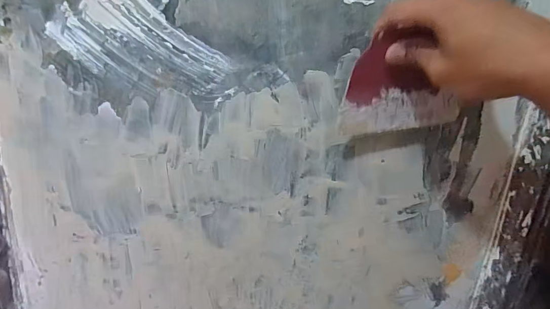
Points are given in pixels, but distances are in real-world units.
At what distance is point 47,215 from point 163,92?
20.3cm

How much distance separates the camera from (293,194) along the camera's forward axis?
40.6 centimetres

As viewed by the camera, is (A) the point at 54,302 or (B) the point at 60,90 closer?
(B) the point at 60,90

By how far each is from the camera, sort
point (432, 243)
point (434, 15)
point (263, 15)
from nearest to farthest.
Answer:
point (434, 15)
point (263, 15)
point (432, 243)

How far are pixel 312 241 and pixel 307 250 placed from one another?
14mm

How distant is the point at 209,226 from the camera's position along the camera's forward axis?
0.415 metres

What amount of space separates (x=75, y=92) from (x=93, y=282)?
235 millimetres

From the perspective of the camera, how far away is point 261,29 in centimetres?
34.7

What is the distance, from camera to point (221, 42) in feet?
1.149

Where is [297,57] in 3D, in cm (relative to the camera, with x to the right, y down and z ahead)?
(2.3, -9.9, 35.7)

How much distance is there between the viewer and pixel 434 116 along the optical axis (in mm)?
358

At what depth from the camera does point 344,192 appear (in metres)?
0.405

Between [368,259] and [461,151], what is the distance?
0.166 metres

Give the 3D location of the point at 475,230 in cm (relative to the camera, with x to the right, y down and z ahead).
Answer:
(24.0, 9.1, 42.0)

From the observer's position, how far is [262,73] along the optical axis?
36.1 centimetres

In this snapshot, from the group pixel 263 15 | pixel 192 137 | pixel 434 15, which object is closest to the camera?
pixel 434 15

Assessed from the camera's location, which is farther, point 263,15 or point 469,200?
point 469,200

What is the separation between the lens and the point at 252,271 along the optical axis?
437 mm

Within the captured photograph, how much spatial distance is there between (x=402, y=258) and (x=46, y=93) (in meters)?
0.443

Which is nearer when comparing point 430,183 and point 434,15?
point 434,15

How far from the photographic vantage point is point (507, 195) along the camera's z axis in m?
0.400

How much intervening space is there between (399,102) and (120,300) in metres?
0.409

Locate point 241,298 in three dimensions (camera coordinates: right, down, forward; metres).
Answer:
(-0.043, 0.183, 0.447)
